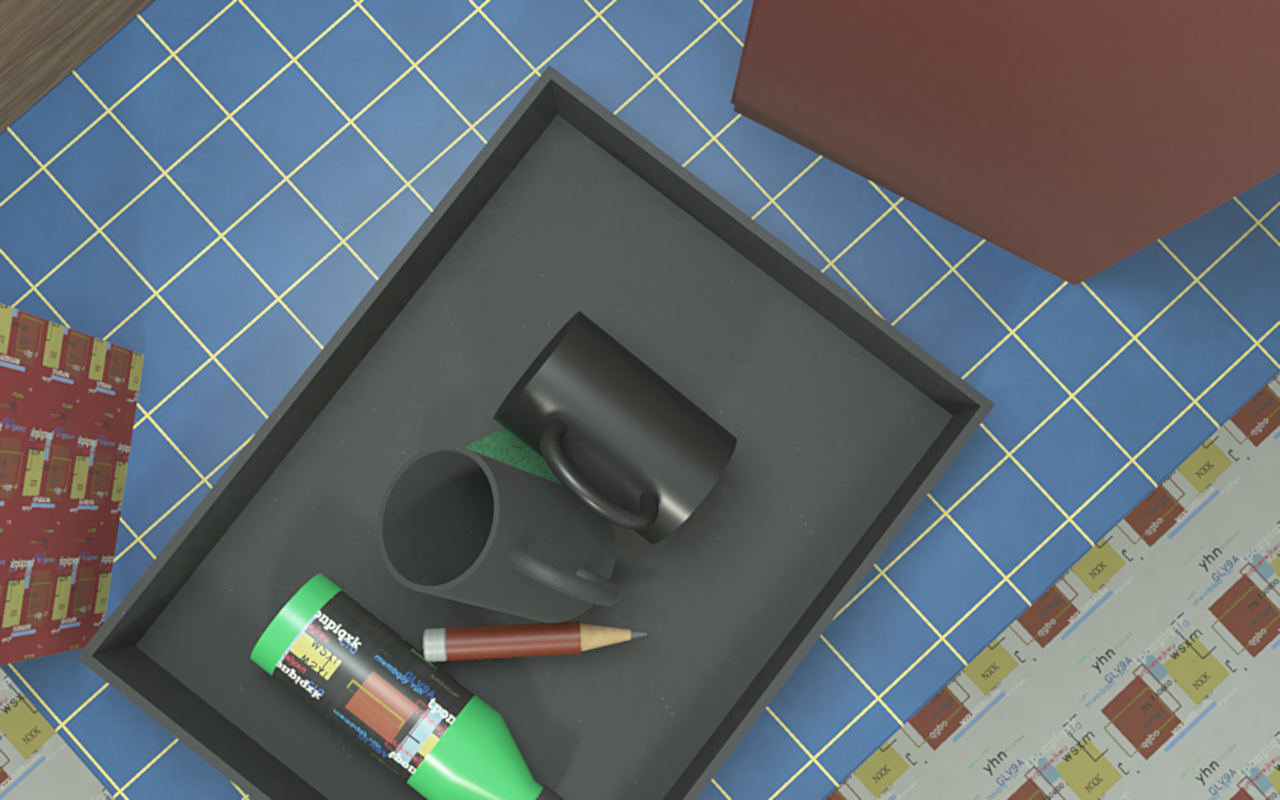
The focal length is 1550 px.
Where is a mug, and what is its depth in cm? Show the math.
Location: (616, 431)
Edge pixels: (530, 366), (699, 503)
Size in the image = √((699 - 530)² + (503 - 366)²) = 218 px
True size ≈ 11.1 cm
Depth = focal length × true size / size in the image = 1550 × 11.1 / 218 = 78.9 cm
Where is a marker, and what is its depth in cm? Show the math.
Location: (520, 640)
Edge pixels: (424, 645), (646, 633)
Size in the image = √((646 - 424)² + (645 - 633)²) = 222 px
True size ≈ 12.0 cm
Depth = focal length × true size / size in the image = 1550 × 12.0 / 222 = 83.8 cm
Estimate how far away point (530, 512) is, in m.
0.748
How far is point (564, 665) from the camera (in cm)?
88.0
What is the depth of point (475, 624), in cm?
88.2
